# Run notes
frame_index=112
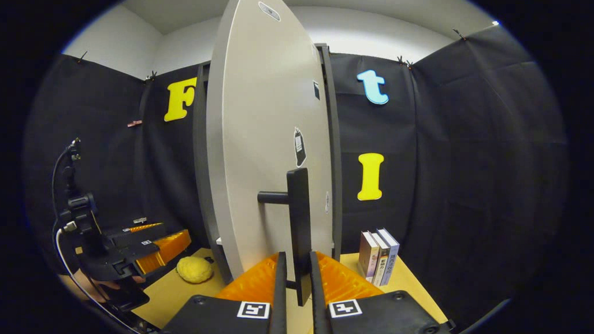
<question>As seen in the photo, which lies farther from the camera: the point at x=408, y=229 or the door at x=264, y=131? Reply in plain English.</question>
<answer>The point at x=408, y=229 is the farther one.</answer>
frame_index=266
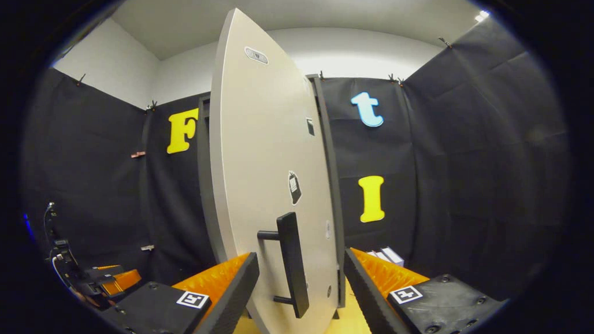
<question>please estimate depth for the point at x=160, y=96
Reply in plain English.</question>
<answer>It's 110.7 cm away.</answer>
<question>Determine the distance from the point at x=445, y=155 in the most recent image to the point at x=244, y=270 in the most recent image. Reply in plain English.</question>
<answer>That's roughly 113.0 cm.</answer>
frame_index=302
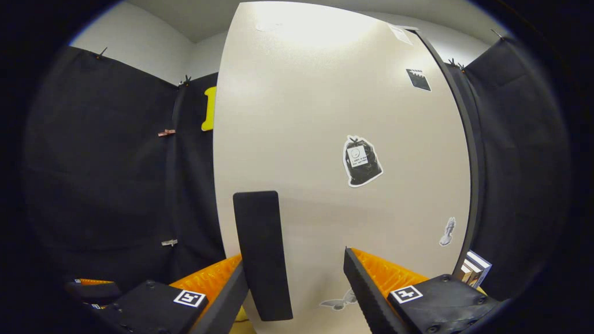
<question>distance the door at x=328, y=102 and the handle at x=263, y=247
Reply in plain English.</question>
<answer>Estimated: 15.7 cm.</answer>
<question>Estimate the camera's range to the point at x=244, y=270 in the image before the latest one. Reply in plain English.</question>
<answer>The camera is 10.8 cm from the point at x=244, y=270 in the image before the latest one.</answer>
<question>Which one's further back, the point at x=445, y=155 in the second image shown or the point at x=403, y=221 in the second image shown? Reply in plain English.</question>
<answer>The point at x=403, y=221 in the second image shown, I'd say.</answer>
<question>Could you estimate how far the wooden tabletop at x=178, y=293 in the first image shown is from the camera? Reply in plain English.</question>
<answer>It's roughly 32.4 cm from the lens.</answer>
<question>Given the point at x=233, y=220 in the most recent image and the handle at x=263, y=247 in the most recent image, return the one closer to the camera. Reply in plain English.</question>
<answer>The handle at x=263, y=247 in the most recent image is nearer.</answer>
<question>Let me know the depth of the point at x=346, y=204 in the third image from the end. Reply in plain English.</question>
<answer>It's about 104.9 cm away.</answer>
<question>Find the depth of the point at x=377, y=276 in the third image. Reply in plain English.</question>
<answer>It's 8.9 cm away.</answer>
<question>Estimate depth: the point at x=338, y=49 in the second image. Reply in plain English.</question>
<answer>126.7 cm or so.</answer>
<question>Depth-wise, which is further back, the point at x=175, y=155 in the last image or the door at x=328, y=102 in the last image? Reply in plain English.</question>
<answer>It's the point at x=175, y=155 in the last image.</answer>
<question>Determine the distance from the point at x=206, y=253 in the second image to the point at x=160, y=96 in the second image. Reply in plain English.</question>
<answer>139.3 cm or so.</answer>
